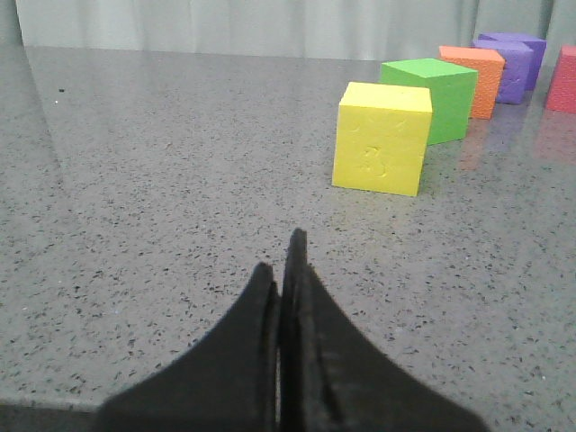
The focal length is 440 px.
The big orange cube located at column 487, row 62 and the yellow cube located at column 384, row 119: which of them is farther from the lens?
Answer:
The big orange cube is deeper.
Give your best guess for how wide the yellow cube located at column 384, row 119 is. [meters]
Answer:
Maybe 0.058 meters.
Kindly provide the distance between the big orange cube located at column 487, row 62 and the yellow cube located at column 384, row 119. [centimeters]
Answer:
Around 21.2 centimeters.
